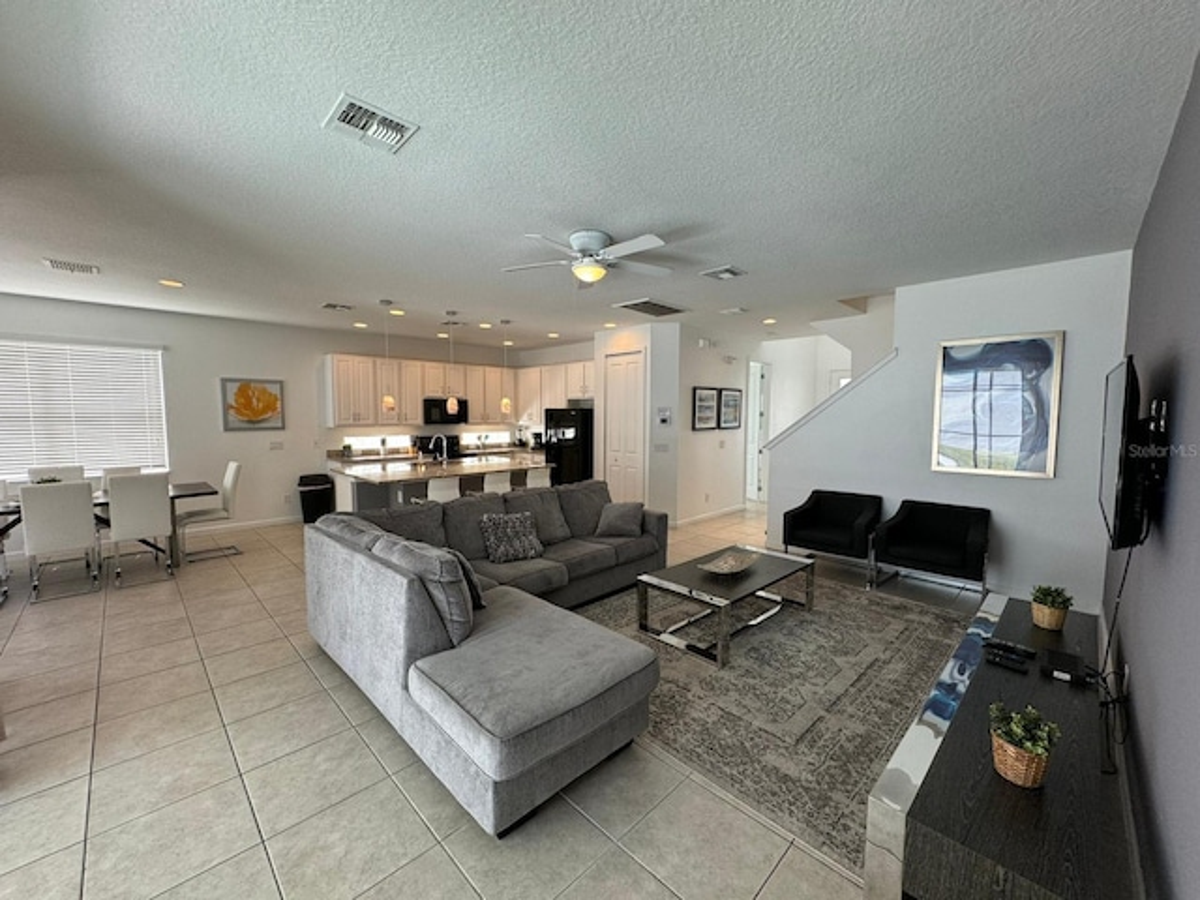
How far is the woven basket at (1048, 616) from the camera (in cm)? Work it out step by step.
Opposite edges: (1030, 610), (1066, 619)
True size across the line of sight: about 18.6 cm
Size in the image = sqrt((1066 - 1030)^2 + (619 - 610)^2) = 37 px
Focal length: about 500 px
Distance = focal length * true size / size in the image = 500 * 18.6 / 37 = 251.4 cm
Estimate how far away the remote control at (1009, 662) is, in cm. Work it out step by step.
Opposite edges: (984, 656), (1031, 664)
True size across the line of sight: about 20.8 cm
Size in the image = sqrt((1031 - 984)^2 + (664 - 656)^2) = 48 px
Distance = focal length * true size / size in the image = 500 * 20.8 / 48 = 216.7 cm
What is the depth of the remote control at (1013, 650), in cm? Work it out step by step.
Opposite edges: (984, 643), (1036, 654)
True size across the line of sight: about 24.2 cm
Size in the image = sqrt((1036 - 984)^2 + (654 - 643)^2) = 53 px
Distance = focal length * true size / size in the image = 500 * 24.2 / 53 = 228.3 cm
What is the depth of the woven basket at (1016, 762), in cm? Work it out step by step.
Opposite edges: (991, 754), (1045, 776)
True size across the line of sight: about 16.6 cm
Size in the image = sqrt((1045 - 991)^2 + (776 - 754)^2) = 58 px
Distance = focal length * true size / size in the image = 500 * 16.6 / 58 = 143.1 cm
